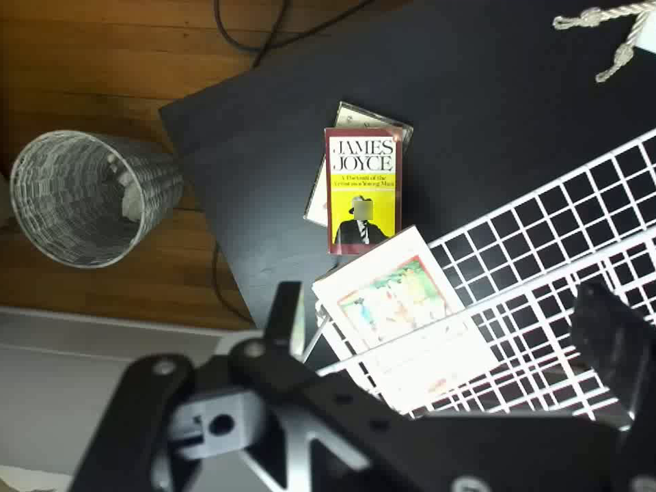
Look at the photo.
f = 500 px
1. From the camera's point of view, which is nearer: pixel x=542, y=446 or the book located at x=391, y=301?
pixel x=542, y=446
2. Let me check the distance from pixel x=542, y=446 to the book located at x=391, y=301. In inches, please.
around 19.0 in
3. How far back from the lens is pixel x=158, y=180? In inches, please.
around 43.3 in
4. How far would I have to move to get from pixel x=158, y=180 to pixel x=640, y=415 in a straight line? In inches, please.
around 43.8 in
